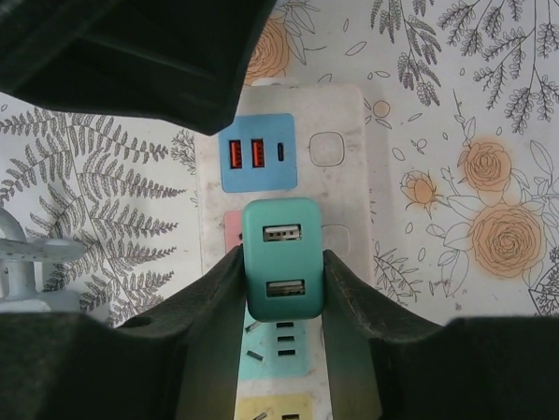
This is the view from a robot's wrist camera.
From the lens, the point at x=234, y=168 is about 165 mm away.
From the lens, the point at x=450, y=179 is about 195 mm away.
The camera's distance to the point at x=184, y=254 comes out to 194 mm.
From the lens, the point at x=352, y=220 is about 165 mm away.
Comparing the point at x=199, y=36 and the point at x=386, y=165, the more distant object is the point at x=386, y=165.
The estimated depth of the point at x=312, y=131 from the camera is 165 mm.
